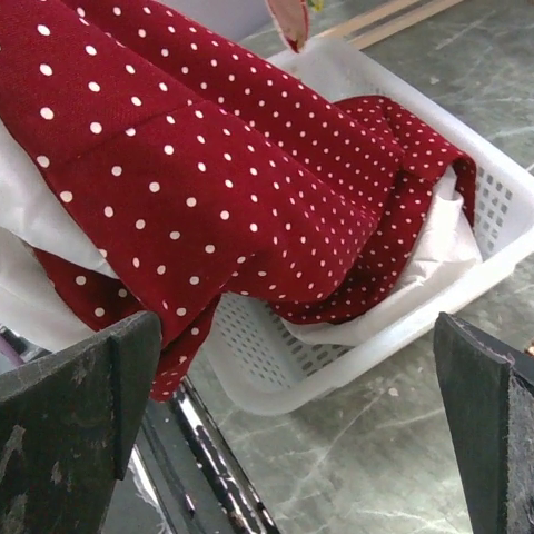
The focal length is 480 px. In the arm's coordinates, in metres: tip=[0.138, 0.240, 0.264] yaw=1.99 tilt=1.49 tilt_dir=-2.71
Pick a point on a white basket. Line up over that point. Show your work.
White basket: at (251, 347)
Spot straight below the gripper: (387, 490)
Gap right in the picture ≈ -0.094 m
Gap up in the picture ≈ 0.101 m
Picture right, in the arm's axes = (cos(yaw), sin(yaw)) = (cos(1.99), sin(1.99)) = (-0.407, 0.913)
Picture up, in the arm's axes = (-sin(yaw), cos(yaw)) = (-0.913, -0.407)
Move = gap right × picture right + gap up × picture up = -0.094 × (-0.407, 0.913) + 0.101 × (-0.913, -0.407) = (-0.054, -0.127) m
Goal = tip + move = (0.138, 0.240) + (-0.054, -0.127) = (0.084, 0.113) m
Length of the move = √((-0.054)² + (-0.127)²) = 0.138 m
Lined up to begin with (within 0.02 m)? 0.138 ≥ 0.02, so no
